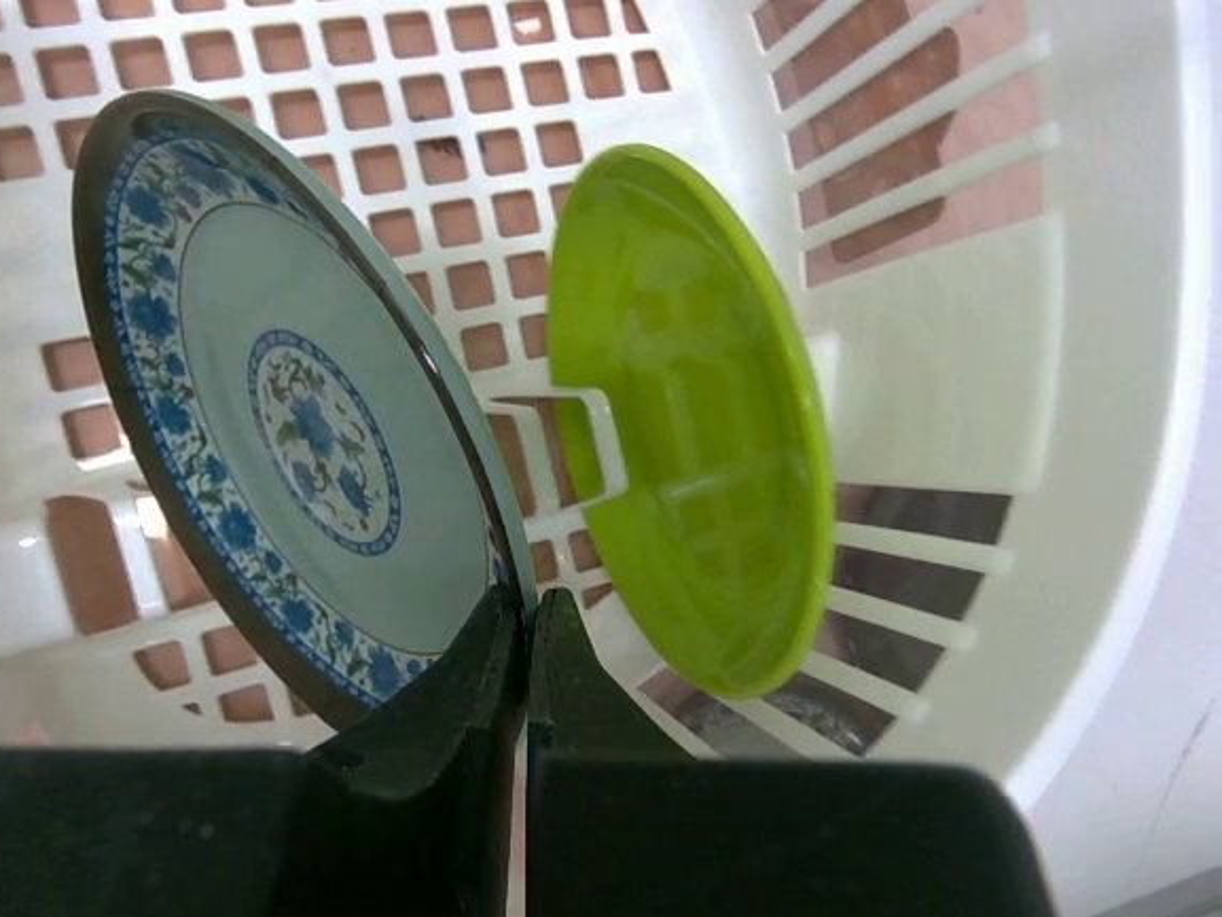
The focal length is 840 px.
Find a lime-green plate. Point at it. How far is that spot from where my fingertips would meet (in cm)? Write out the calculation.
Where the fingertips would meet: pixel (530, 609), depth ≈ 14.9 cm
Lime-green plate: pixel (668, 308), depth ≈ 22.1 cm
Ahead = object depth - fingertip depth = 22.1 - 14.9 = 7.2 cm
Right of the fingertips ≈ 3.4 cm
Down from the fingertips ≈ -7.1 cm
Total distance = √(ahead² + right² + down²) = √(7.2² + 3.4² + (-7.1)²) = 10.7 cm
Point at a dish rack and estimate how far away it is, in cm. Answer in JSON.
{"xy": [964, 178], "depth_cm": 23.4}
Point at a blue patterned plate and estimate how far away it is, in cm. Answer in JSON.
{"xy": [306, 424], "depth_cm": 18.5}
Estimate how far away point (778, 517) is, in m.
0.196
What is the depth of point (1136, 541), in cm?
18.4
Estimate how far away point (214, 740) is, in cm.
27.9
